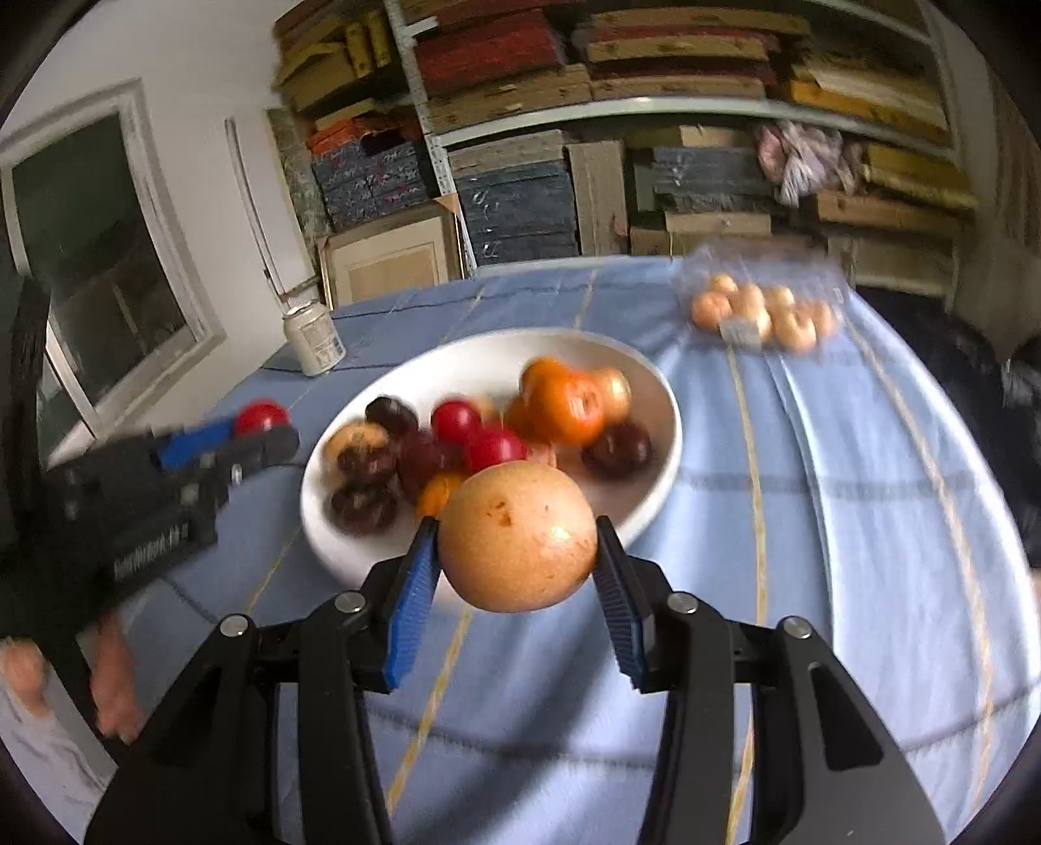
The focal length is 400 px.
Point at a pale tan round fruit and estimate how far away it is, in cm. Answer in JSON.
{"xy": [518, 529], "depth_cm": 9.6}
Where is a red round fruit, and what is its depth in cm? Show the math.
Location: (493, 447)
Edge pixels: (466, 455), (521, 441)
Span in pixels = √((521 - 466)² + (455 - 441)²) = 57 px
Actual span ≈ 2.8 cm
Depth = focal length × actual span / span in pixels = 400 × 2.8 / 57 = 19.6 cm
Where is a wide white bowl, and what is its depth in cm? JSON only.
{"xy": [479, 364], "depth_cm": 35.5}
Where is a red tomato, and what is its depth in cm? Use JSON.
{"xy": [261, 415], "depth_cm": 17.5}
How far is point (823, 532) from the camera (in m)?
0.173
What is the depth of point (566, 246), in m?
1.257
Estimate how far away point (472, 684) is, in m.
0.164
